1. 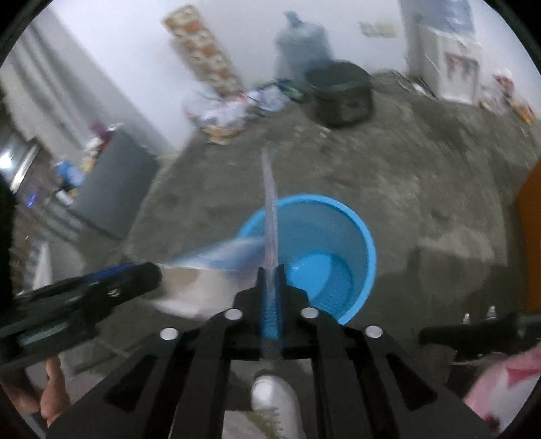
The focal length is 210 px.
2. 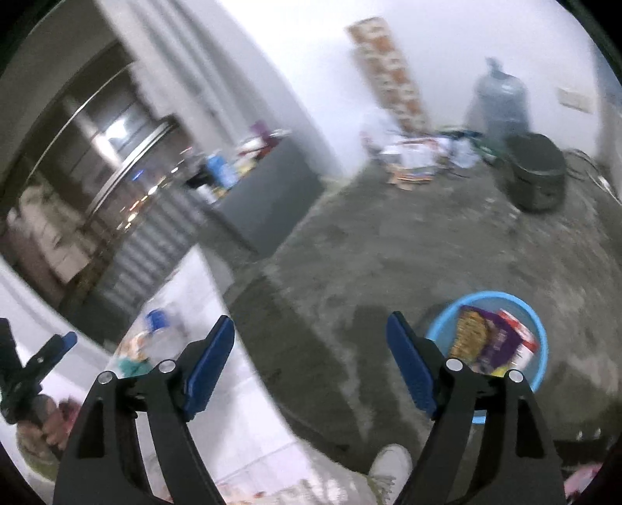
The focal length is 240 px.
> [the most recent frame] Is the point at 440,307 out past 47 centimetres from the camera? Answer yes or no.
Yes
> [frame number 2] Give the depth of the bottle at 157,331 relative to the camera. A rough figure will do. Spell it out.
Thirty centimetres
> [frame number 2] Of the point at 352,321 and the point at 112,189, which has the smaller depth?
The point at 352,321
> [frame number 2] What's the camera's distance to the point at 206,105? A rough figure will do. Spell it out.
One hundred seven centimetres
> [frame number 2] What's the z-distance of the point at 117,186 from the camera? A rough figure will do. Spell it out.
One hundred seventy-one centimetres
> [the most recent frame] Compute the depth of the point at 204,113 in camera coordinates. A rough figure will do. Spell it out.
One hundred eight centimetres
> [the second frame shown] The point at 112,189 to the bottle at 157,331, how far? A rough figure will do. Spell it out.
Two hundred twenty-eight centimetres
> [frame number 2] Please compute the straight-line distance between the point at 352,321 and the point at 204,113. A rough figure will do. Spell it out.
One hundred thirty centimetres
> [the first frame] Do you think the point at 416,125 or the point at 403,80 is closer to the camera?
The point at 416,125
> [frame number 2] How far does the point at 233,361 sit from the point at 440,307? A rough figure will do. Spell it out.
Fifty-nine centimetres
